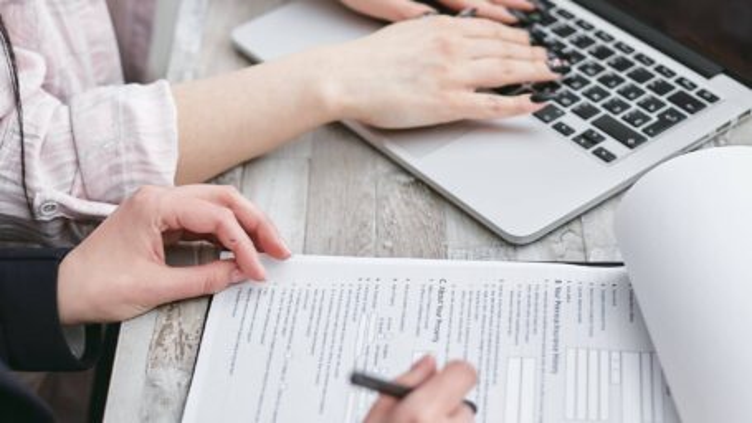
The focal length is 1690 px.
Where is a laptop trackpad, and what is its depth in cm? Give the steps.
Pixel: (427, 137)
Opposite edges: (384, 137), (473, 128)
Span in the image = sqrt((473 - 384)^2 + (137 - 128)^2) = 89 px
Actual span: about 7.0 cm
Depth = focal length * actual span / span in the image = 1690 * 7.0 / 89 = 132.9 cm
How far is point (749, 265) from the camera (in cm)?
108.5
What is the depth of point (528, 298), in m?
1.174
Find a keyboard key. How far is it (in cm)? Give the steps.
Pixel: (618, 131)
Opposite edges: (595, 119), (642, 142)
Span in the image = sqrt((642 - 595)^2 + (142 - 119)^2) = 52 px
Actual span: about 4.0 cm
Depth = focal length * actual span / span in the image = 1690 * 4.0 / 52 = 130.0 cm
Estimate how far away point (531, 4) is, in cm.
144.0
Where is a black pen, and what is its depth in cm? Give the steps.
Pixel: (390, 387)
Opposite edges: (351, 377), (476, 408)
Span in the image = sqrt((476 - 351)^2 + (408 - 377)^2) = 129 px
Actual span: about 7.6 cm
Depth = focal length * actual span / span in the image = 1690 * 7.6 / 129 = 99.6 cm
